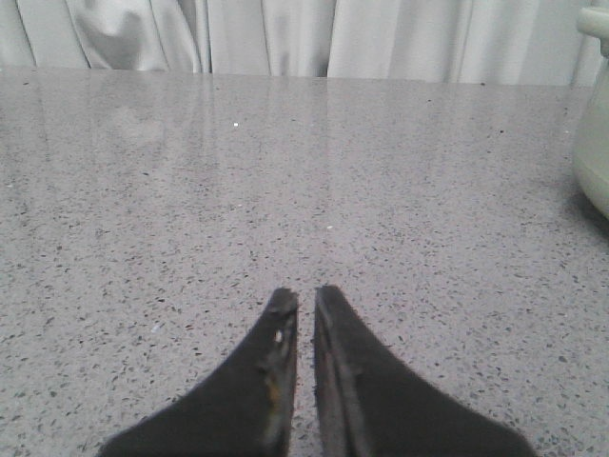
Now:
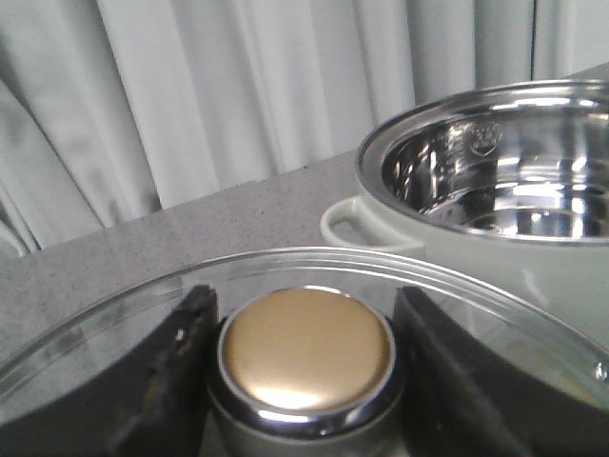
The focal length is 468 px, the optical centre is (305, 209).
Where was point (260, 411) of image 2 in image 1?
out of view
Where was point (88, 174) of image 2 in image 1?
[277, 15]
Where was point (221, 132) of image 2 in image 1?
[413, 16]
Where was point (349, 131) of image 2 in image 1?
[545, 63]
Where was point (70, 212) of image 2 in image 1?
[249, 46]
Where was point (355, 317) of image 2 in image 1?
out of view
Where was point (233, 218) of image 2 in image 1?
[396, 97]
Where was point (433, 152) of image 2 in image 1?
out of view
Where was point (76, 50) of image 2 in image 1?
out of view
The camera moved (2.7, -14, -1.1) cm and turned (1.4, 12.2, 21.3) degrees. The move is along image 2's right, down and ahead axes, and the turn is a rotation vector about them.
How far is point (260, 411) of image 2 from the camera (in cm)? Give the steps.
Match in image 1: out of view, so can't triangulate
Depth by eye ≈ 8.3 cm
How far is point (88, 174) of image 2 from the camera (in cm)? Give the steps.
Match in image 1: (277, 15)
Lens distortion: small
With the camera's turn undone = (277, 15) rotated by (-1.4, -12.2, -21.3) degrees = (106, 61)
Shift in y = 61 - 174 = -113 px
Pixels from centre = 61 - 209 = -148 px
Depth = (focal length · move down - pixels from centre · move ahead) / shift = (468 · (-14) - (-148) · (-1.1)) / (-113) = (-6552 - 162.8) / (-113) = -6714.8 / (-113) = 59.4 cm
